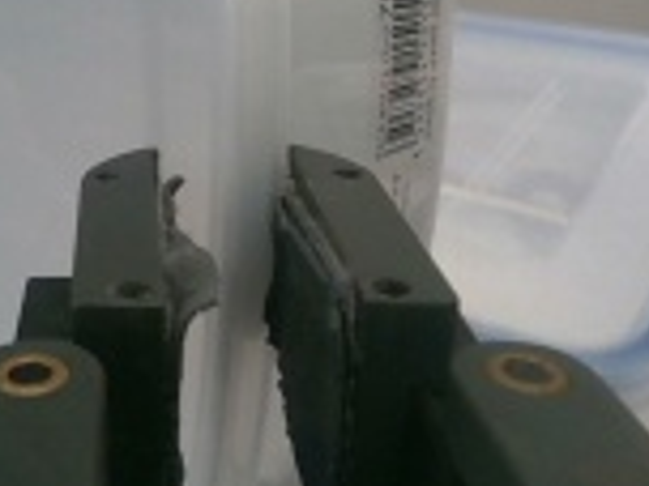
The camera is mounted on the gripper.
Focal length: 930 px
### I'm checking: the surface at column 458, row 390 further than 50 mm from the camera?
Yes

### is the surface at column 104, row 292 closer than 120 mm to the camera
Yes

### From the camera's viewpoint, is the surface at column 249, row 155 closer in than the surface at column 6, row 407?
No

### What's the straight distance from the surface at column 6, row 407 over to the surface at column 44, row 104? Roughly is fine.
About 81 mm

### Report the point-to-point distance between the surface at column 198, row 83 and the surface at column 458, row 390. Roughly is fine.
About 47 mm

